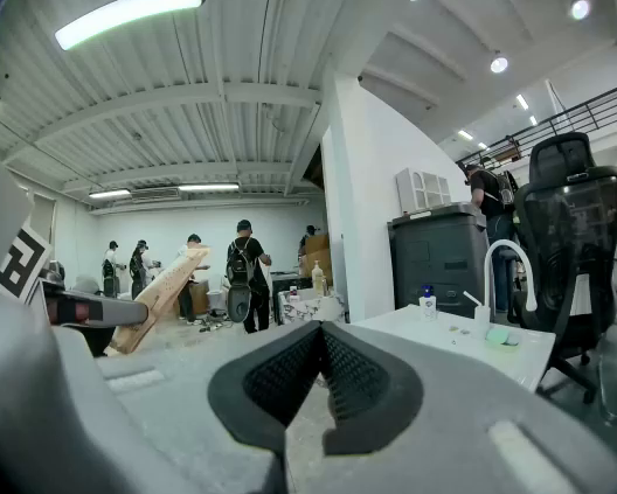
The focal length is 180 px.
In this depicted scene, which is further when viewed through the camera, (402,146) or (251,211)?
(251,211)

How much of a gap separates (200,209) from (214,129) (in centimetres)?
248.4

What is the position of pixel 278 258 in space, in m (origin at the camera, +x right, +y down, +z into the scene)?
(-0.715, 0.282, 4.220)

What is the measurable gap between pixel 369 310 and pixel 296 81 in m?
2.18

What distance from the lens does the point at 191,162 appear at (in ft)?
8.92

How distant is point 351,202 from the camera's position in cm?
106.0

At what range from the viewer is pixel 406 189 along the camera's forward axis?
215.2cm

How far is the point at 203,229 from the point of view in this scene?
3953 mm

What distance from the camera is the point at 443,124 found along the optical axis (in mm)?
3815

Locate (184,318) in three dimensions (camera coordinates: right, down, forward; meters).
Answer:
(-2.380, 1.376, 2.932)

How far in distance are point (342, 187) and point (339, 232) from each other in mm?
904

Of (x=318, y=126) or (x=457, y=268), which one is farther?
(x=318, y=126)

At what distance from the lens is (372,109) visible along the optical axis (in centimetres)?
233.5

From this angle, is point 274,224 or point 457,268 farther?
point 274,224

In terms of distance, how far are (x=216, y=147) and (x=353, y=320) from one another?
118.01 inches

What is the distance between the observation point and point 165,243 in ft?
12.23

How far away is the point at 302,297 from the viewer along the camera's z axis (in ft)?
5.08
